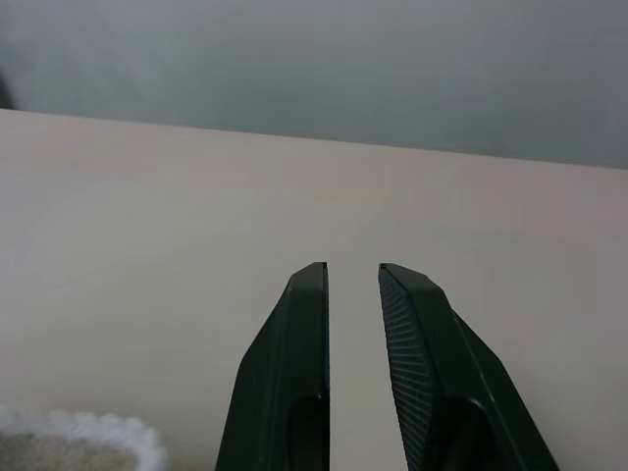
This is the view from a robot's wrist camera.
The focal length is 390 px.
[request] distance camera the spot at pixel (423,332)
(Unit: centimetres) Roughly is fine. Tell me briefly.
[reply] The camera is separated from the spot at pixel (423,332) by 7 cm.
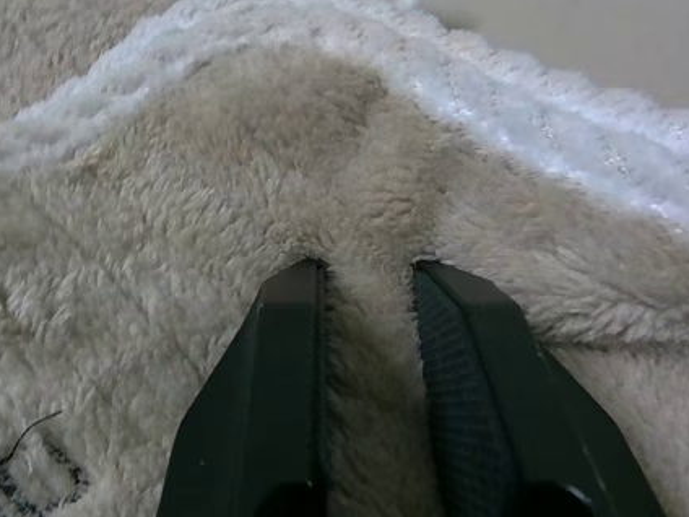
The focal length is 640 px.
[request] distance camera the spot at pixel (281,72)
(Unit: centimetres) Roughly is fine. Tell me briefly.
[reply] The camera is separated from the spot at pixel (281,72) by 10 cm.
